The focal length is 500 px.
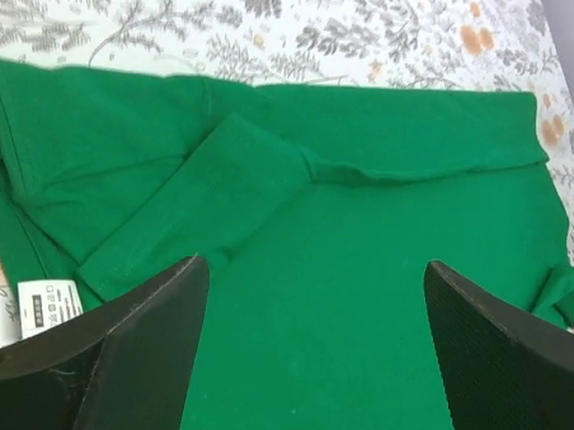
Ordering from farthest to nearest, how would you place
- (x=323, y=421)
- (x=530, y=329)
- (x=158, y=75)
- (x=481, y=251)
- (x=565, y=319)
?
(x=565, y=319), (x=481, y=251), (x=323, y=421), (x=158, y=75), (x=530, y=329)

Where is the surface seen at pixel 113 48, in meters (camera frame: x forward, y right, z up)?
(0.317, -0.108, 0.104)

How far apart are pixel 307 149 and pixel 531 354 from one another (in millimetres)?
316

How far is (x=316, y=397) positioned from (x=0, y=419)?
1.009 feet

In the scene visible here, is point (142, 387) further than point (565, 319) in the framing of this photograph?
No

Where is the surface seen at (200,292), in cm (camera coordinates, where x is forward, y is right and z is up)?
(14.6, -2.5, -2.2)

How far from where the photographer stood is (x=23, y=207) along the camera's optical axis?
263mm

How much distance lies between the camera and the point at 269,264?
0.344 metres

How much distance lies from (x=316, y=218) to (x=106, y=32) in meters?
0.190

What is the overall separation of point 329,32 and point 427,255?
0.218 metres

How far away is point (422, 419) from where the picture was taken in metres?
0.396

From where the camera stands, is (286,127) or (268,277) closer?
(268,277)

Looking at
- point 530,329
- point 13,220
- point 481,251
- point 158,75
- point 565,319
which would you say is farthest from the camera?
point 565,319

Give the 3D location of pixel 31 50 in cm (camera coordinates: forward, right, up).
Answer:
(28.8, -14.5, 9.4)

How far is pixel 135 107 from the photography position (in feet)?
1.002

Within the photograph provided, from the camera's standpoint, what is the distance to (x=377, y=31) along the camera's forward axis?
479mm

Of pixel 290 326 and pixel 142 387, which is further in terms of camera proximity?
pixel 290 326

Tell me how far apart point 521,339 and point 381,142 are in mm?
367

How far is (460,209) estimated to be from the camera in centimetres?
49.0

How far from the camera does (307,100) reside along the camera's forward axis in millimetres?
393

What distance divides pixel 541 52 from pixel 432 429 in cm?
56.5

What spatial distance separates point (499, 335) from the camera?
0.283ft

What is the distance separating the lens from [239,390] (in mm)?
310
